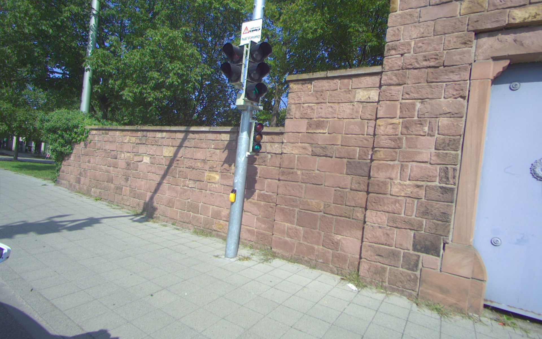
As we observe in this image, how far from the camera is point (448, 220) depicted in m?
3.36

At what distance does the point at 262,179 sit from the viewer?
4971 millimetres

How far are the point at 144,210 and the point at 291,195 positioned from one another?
408cm

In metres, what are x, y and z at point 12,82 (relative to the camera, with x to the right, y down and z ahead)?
(-11.91, -4.18, 12.76)

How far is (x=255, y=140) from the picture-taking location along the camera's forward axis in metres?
4.22

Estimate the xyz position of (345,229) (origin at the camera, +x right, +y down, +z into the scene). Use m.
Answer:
(1.07, 0.73, 4.06)

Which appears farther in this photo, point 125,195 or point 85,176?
point 85,176

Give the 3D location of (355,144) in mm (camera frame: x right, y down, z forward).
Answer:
(1215, -460, 4055)

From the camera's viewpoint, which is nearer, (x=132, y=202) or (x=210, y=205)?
(x=210, y=205)

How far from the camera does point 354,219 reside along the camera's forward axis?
399cm

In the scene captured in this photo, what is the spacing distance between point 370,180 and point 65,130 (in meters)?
9.40

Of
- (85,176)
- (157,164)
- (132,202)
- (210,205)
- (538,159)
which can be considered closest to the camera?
(538,159)

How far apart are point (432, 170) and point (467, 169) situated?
1.20 ft

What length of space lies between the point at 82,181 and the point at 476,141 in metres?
9.79

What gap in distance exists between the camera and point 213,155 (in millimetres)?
5621

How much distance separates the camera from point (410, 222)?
3.59m

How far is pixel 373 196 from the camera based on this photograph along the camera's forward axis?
3842 mm

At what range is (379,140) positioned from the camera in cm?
383

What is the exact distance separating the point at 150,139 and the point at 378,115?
17.4ft

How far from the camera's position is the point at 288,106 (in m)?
4.67

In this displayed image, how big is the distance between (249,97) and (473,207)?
3122 mm

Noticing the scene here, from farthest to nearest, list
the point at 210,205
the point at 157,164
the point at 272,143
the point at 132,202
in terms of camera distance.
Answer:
the point at 132,202 > the point at 157,164 > the point at 210,205 > the point at 272,143

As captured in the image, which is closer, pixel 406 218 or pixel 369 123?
pixel 406 218
